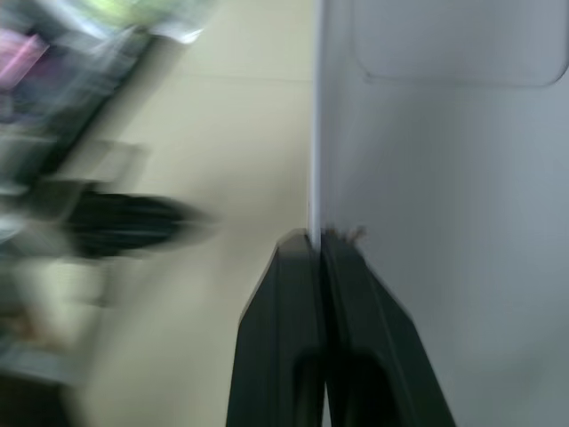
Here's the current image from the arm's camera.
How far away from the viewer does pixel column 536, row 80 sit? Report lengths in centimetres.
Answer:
Somewhere near 17 centimetres.
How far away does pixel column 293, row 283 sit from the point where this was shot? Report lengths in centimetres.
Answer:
7 centimetres or so.
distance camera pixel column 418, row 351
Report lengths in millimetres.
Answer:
Somewhere near 61 millimetres.
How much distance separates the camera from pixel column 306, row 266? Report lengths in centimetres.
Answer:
Around 7 centimetres.
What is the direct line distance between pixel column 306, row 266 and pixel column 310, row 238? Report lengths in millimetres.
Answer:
Best guess: 12 millimetres.
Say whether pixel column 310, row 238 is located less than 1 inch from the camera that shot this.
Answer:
no
